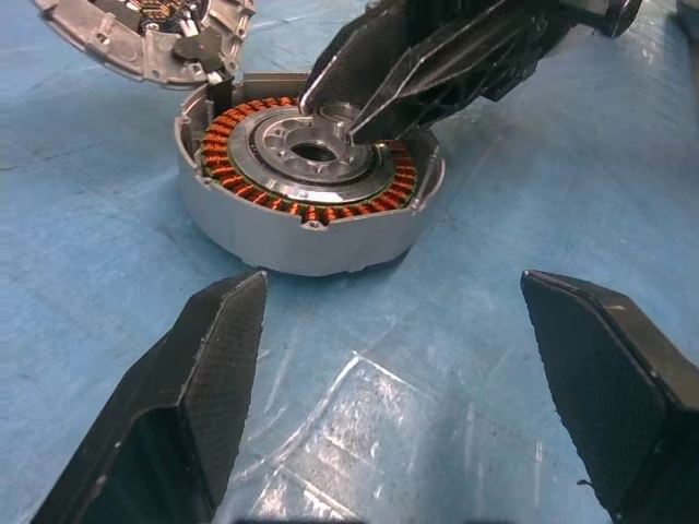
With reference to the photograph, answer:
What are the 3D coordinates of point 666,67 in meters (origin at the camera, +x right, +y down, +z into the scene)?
(0.308, -0.193, 0.415)

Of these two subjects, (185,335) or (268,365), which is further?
(268,365)

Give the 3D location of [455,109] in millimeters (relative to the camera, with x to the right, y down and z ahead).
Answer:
(36, -52, 145)

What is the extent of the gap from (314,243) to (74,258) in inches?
3.02

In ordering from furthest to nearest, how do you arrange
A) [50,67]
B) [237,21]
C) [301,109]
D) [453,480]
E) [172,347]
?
[50,67]
[237,21]
[301,109]
[453,480]
[172,347]

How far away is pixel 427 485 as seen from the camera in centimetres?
11.5

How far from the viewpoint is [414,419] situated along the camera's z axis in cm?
12.6

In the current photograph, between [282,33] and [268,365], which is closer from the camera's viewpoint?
[268,365]

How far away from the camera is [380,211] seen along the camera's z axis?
0.139 metres

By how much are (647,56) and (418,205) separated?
44.1cm

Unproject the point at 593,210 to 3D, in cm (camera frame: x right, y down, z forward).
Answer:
(12.5, -2.8, 22.0)

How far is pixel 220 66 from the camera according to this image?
15.7 cm

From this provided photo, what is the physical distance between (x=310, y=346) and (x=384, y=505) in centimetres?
4.9

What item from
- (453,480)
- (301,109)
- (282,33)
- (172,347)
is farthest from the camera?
(282,33)

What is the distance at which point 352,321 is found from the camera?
0.144 m

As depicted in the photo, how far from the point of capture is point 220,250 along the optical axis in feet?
0.487

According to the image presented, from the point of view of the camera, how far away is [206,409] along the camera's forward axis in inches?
2.61

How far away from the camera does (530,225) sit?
199 millimetres

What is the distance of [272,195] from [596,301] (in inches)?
3.69

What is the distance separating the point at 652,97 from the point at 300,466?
403 millimetres

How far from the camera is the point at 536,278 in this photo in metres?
0.097

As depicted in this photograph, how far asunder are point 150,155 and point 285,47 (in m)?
0.135

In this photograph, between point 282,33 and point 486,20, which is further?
point 282,33
